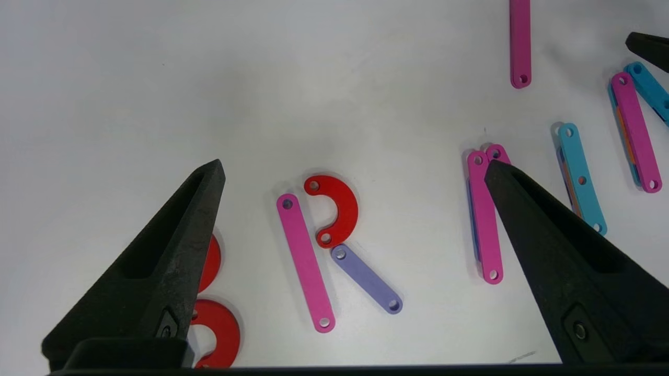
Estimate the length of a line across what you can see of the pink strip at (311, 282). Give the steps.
Physical span ≈ 13.2 cm
Opposite edges: (284, 194), (327, 332)
Span in pixels = √((327 - 284)² + (332 - 194)²) = 145 px
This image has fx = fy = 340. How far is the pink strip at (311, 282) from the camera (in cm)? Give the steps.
Depth = focal length × physical span / span in pixels = 340 × 13.2 / 145 = 31.0 cm
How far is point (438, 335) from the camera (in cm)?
32.8
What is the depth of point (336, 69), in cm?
32.7
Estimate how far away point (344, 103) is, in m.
0.326
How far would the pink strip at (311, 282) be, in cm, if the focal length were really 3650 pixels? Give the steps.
Depth = focal length × physical span / span in pixels = 3650 × 13.2 / 145 = 332.3 cm
